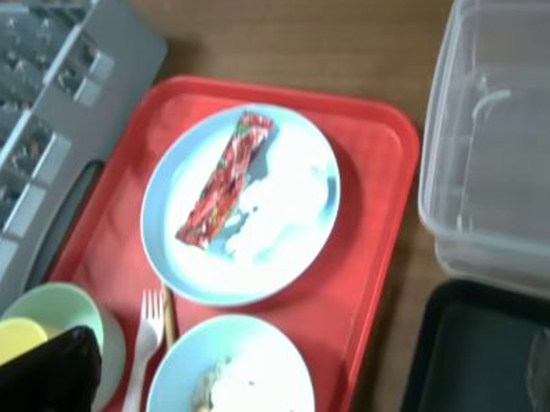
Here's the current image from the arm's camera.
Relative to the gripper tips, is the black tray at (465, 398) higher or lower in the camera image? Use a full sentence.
In the camera image, the black tray at (465, 398) appears lower than the gripper tips.
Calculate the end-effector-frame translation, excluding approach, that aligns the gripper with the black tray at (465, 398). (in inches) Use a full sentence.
The gripper is lined up with the black tray once it moves 4.0 in to the right and 7.2 in down.
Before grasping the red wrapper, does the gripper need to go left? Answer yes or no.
Yes.
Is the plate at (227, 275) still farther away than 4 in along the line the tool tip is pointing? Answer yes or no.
Yes.
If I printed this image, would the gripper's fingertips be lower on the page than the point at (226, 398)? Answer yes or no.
No.
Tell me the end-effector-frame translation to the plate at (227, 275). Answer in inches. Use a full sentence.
The fingertips will meet the plate at (227, 275) after a gripper-frame move of 2.9 in to the left, 6.0 in down and 9.3 in forward.
